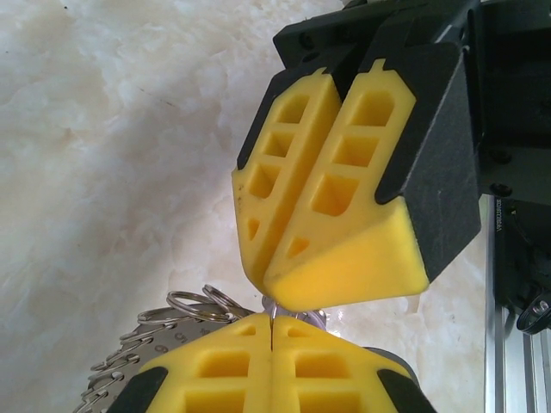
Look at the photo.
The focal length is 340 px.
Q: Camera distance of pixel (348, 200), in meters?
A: 0.084 m
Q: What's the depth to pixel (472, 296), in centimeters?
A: 29.1 cm
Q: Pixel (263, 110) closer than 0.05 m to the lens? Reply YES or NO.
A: NO
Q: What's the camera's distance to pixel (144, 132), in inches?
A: 10.2 in
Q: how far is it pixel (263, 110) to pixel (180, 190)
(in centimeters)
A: 15.4 cm
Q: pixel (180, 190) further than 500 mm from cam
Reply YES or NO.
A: NO
